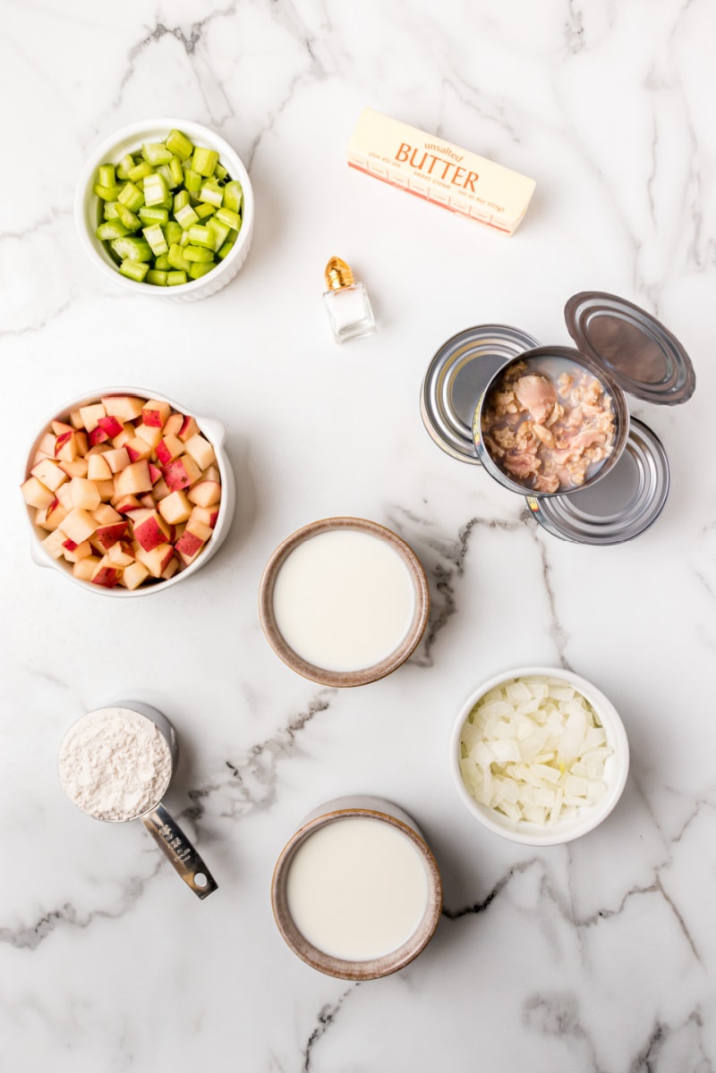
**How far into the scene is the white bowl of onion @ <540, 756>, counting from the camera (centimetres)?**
55.6 centimeters.

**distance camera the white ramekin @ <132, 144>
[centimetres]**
55.9 centimeters.

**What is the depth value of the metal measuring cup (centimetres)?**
54.4 centimeters.

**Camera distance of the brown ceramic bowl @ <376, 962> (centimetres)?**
54.6 centimeters.

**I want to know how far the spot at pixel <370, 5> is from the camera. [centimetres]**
58.5 centimeters.

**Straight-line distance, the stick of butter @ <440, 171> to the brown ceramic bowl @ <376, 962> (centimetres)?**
48.6 centimeters.

